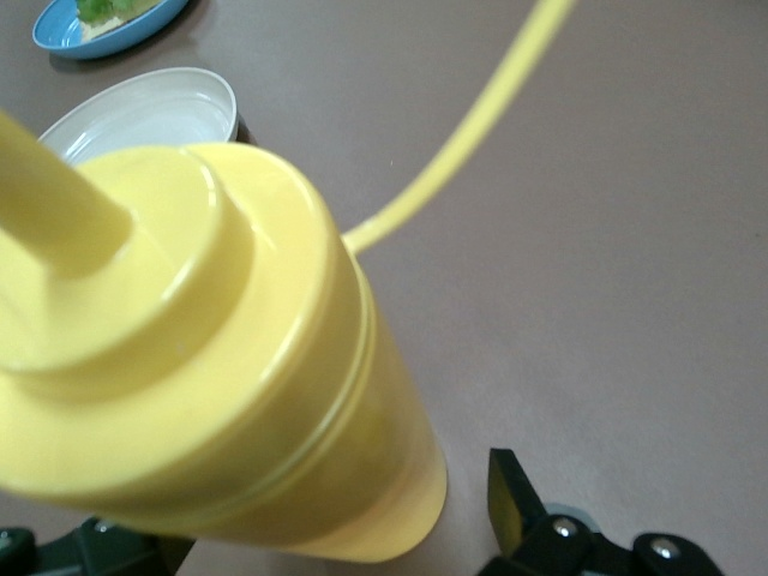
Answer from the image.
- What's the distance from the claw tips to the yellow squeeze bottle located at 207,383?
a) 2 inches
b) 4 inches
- b
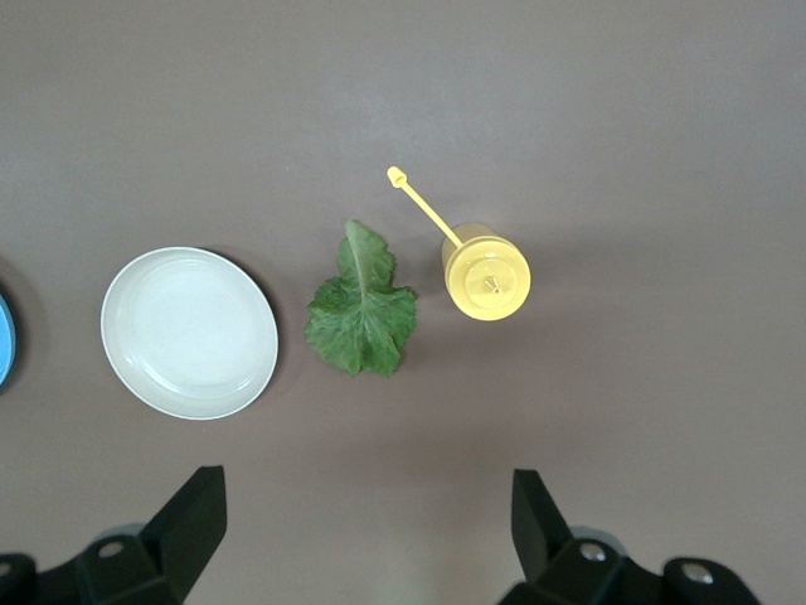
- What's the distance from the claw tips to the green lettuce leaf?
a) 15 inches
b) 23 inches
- a
